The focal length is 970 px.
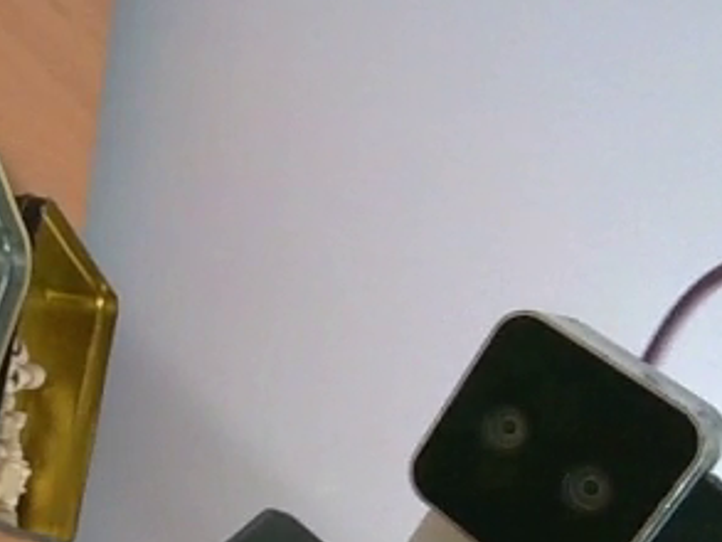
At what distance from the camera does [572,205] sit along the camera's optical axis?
0.795 m

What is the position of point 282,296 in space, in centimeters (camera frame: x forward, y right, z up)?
(78.4, -6.4, -2.2)

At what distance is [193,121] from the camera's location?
2.640 feet

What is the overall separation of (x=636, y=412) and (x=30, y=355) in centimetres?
52.7

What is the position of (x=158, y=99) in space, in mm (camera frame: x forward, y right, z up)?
(807, -168, 141)

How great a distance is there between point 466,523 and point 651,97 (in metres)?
0.682

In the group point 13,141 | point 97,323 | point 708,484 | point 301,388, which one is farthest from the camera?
point 301,388

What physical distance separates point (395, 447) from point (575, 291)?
186 millimetres

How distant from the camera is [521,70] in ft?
2.660

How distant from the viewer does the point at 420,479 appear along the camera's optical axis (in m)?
0.185

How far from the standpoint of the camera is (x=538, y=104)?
80.7 cm

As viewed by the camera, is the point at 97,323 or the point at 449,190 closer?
the point at 97,323

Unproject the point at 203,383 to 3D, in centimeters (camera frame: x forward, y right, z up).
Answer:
(77.2, -12.8, -9.1)

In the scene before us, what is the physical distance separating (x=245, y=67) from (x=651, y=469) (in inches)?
27.21

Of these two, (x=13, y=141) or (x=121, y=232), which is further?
(x=121, y=232)

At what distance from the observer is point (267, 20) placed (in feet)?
2.686

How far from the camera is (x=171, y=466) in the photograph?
762mm

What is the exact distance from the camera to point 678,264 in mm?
787

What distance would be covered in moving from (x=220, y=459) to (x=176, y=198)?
0.217m

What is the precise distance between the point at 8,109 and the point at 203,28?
0.285 m

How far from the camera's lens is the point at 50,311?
0.632 m

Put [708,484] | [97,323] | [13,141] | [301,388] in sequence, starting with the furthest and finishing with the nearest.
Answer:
[301,388] → [97,323] → [13,141] → [708,484]

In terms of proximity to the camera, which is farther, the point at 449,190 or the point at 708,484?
the point at 449,190
